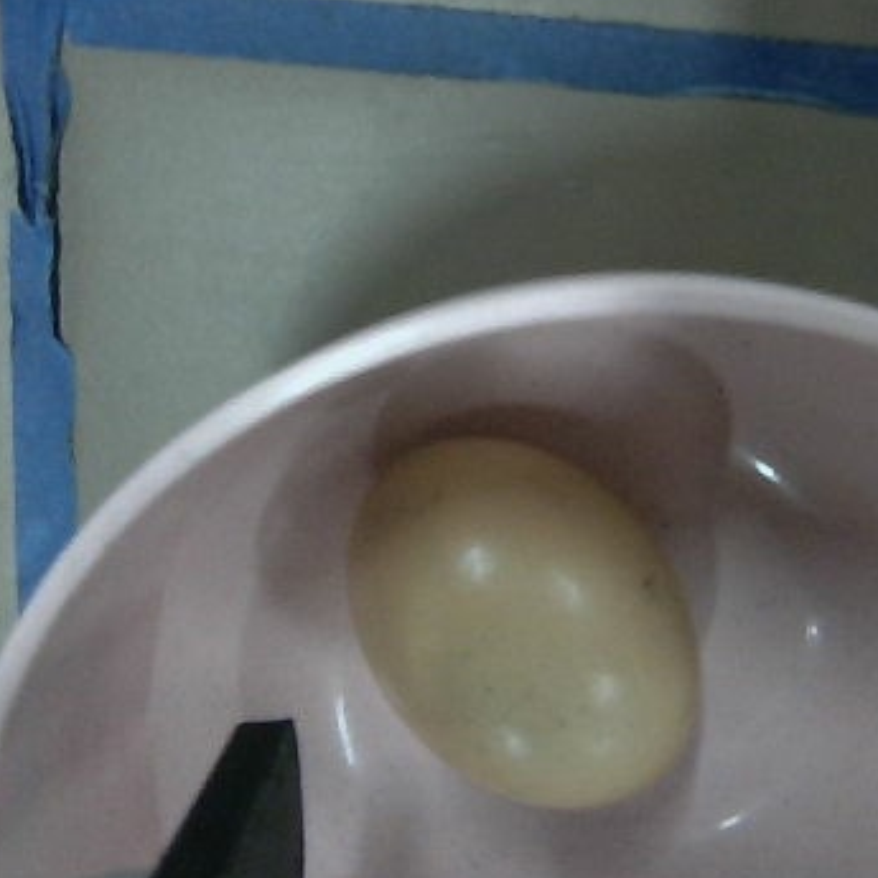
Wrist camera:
I can touch the egg at column 515, row 599 with my fingertips by moving 18 millimetres left, 20 millimetres up and 2 millimetres forward.
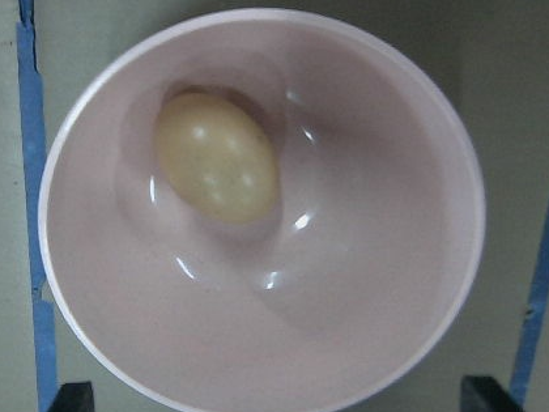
I can touch the egg at column 217, row 158 with my fingertips by moving 15 millimetres left, 58 millimetres up and 71 millimetres forward.
